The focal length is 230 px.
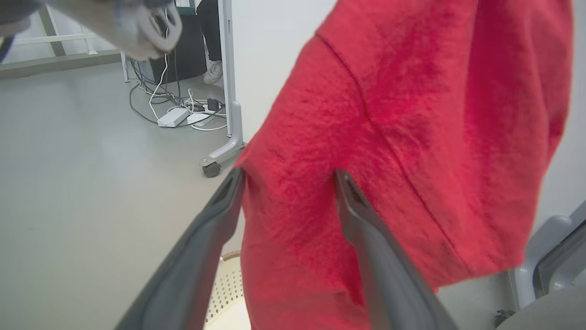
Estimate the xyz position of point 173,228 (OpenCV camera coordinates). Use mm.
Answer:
(-349, 194, 662)

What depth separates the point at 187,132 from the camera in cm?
114.8

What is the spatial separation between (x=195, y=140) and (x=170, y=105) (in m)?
0.51

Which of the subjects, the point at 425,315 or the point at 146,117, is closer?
the point at 425,315

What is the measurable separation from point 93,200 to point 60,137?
0.60 m

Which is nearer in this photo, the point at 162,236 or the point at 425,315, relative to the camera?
the point at 425,315

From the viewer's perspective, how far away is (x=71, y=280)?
51.4 centimetres

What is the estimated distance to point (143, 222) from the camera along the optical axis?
672mm

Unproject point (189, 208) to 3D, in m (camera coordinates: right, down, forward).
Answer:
(-0.331, 0.147, 0.728)

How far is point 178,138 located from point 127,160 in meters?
0.24

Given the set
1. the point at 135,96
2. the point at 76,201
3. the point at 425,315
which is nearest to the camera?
the point at 425,315

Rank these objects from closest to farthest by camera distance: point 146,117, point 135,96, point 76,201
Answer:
point 76,201
point 146,117
point 135,96

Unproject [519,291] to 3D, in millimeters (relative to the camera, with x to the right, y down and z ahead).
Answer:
(548, 307, 499)

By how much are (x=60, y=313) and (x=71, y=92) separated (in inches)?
66.50

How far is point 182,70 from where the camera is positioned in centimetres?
188.1

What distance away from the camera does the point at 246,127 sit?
0.90 metres

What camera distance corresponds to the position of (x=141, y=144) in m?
1.02

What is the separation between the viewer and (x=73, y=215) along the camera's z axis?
673mm

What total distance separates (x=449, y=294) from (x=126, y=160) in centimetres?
120.0

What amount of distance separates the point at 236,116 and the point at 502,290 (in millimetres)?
982

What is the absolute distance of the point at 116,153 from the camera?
3.143 feet

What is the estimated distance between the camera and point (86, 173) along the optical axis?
32.80 inches

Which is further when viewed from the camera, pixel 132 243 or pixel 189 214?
pixel 189 214
